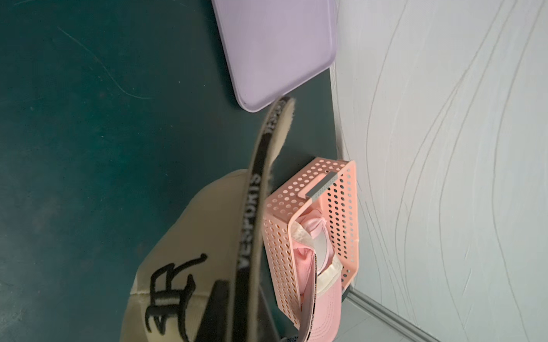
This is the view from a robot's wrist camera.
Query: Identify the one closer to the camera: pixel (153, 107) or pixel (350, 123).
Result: pixel (153, 107)
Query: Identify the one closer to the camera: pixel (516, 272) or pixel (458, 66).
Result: pixel (458, 66)
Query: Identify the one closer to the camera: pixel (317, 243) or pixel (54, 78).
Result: pixel (54, 78)
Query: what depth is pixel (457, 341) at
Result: approximately 75.7 cm
